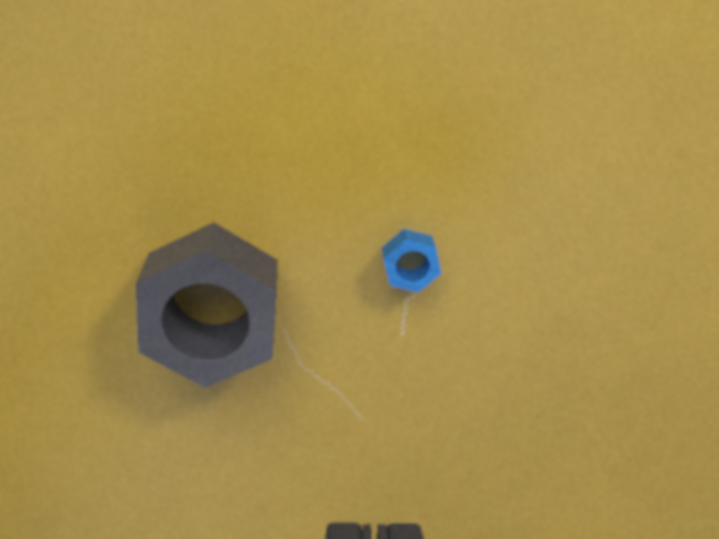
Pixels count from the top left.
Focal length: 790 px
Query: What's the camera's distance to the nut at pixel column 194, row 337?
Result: 19.6 centimeters
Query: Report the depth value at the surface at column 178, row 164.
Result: 18.4 centimeters
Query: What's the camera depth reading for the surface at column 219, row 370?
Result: 19.0 centimeters
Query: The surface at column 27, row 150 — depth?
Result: 18.0 centimeters
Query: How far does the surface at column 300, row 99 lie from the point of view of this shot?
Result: 17.9 centimeters
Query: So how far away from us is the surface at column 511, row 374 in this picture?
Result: 21.6 centimeters
